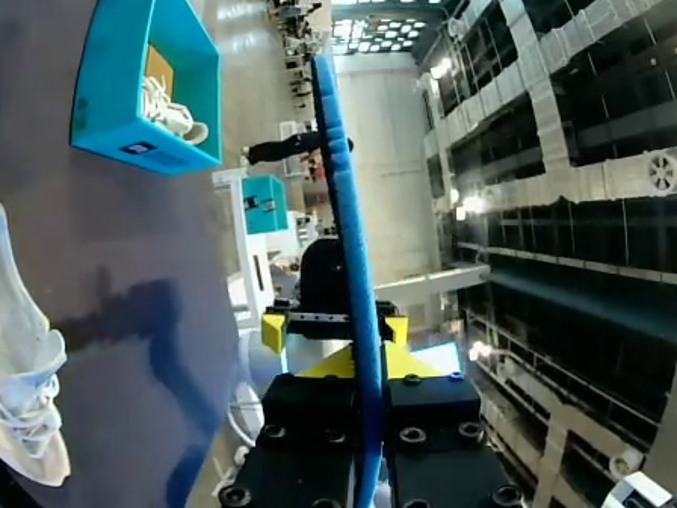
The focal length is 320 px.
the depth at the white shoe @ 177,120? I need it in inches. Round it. 20 in
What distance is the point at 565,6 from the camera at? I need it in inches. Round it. 132 in
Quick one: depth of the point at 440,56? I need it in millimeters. 7966 mm
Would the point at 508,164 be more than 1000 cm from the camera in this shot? No
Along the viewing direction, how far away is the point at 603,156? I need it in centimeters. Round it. 387 cm
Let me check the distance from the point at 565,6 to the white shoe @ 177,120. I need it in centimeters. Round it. 671 cm
